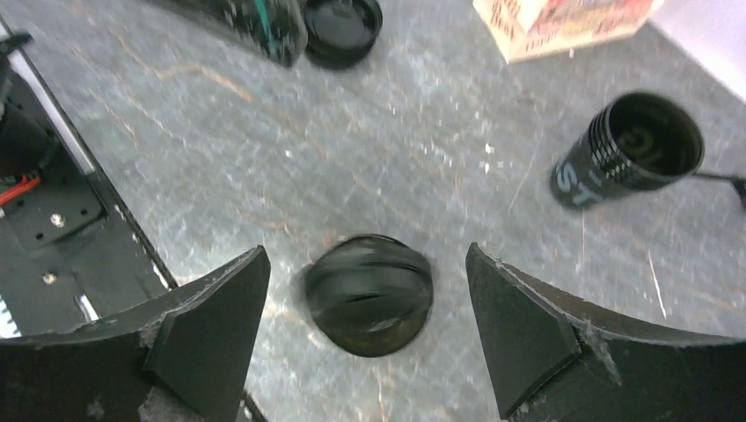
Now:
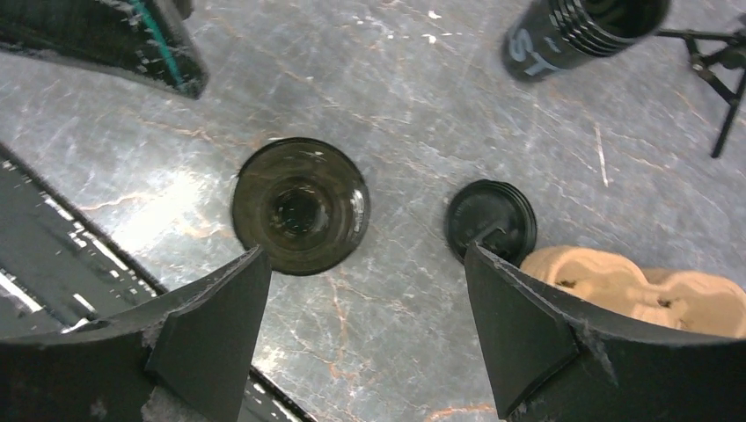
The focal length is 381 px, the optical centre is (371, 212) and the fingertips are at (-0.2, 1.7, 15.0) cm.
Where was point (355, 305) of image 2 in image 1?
[399, 407]
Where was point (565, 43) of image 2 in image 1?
[606, 178]
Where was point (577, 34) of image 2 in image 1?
[617, 172]
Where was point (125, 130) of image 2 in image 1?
[225, 219]
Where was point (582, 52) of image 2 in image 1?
[623, 186]
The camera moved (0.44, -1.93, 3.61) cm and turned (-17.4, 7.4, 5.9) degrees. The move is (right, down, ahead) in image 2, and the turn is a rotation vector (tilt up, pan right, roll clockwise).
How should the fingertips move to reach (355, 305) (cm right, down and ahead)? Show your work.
In image 1: (399, 407)
Lens distortion: small
With the camera's turn undone = (399, 407) rotated by (17.4, -7.4, -5.9) degrees = (361, 276)
Shift in y = 276 - 305 = -29 px
Pixels from centre = 276 - 212 = 64 px
Depth = (focal length * move down - pixels from centre * move ahead) / shift = (381 * (-1.93) - 64 * 3.61) / (-29) = (-735.33 - 231.04) / (-29) = -966.37 / (-29) = 33.3 cm
Right of the camera = (x - centre x) * depth / focal length = (355 - 371) * 33.3 / 381 = -1.4 cm
Down from the camera = (y - centre y) * depth / focal length = (305 - 212) * 33.3 / 381 = 8.1 cm
From the fingertips = (right, down, depth) - fingertips = (-1.4, 8.1, 33.3) - (-0.2, 1.7, 15.0) = (-1.2, 6.4, 18.3) cm
Is that point where the fingertips would close? no
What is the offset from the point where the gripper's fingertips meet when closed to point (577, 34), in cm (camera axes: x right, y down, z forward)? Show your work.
In image 1: (617, 172)
Lens distortion: small
With the camera's turn undone = (617, 172) rotated by (17.4, -7.4, -5.9) degrees = (559, 31)
Shift in x = 559 - 577 = -18 px
Pixels from centre = 559 - 371 = 188 px
Depth = (focal length * move right - pixels from centre * move ahead) / shift = (381 * 0.44 - 188 * 3.61) / (-18) = (167.64 - 678.68) / (-18) = -511.04 / (-18) = 28.4 cm
Right of the camera ~ 15.5 cm
Down from the camera ~ -13.4 cm
From the fingertips = (right, down, depth) - fingertips = (15.5, -13.4, 28.4) - (-0.2, 1.7, 15.0) = (15.7, -15.1, 13.4) cm
Is that point where the fingertips would close? no
